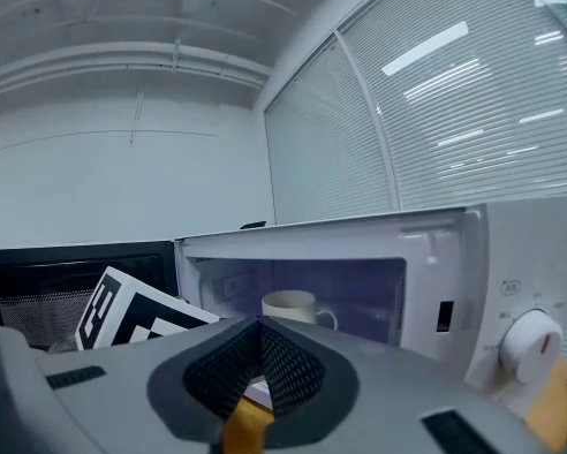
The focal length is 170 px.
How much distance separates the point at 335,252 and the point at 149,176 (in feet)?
6.223

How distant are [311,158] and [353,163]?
1.263 feet

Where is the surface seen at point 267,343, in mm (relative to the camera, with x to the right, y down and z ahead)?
(-7, 69, 90)

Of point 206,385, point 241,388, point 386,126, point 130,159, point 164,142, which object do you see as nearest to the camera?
point 206,385

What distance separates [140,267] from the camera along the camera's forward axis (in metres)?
0.204

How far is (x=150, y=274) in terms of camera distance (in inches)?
8.50

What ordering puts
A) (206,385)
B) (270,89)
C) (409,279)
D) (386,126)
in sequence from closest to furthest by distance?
(206,385) < (409,279) < (386,126) < (270,89)

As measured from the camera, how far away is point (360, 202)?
100.8 cm

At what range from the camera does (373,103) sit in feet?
2.751

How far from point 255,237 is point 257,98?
2.439 m

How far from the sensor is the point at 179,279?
250 mm

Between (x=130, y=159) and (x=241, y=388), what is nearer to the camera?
(x=241, y=388)

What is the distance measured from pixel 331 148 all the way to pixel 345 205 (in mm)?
411

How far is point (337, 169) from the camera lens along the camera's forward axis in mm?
1130

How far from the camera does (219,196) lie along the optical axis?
1.747 m

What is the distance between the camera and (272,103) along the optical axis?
1.702 m

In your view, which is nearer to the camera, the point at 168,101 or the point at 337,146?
the point at 337,146

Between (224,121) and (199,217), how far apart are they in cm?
123.7

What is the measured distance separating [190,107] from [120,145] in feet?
3.011

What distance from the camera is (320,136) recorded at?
1.217 meters

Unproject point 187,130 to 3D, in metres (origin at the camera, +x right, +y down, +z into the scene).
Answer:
(-1.036, -1.096, 1.627)

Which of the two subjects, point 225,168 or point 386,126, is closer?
point 386,126

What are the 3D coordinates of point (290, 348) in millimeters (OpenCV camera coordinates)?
(5, 59, 74)
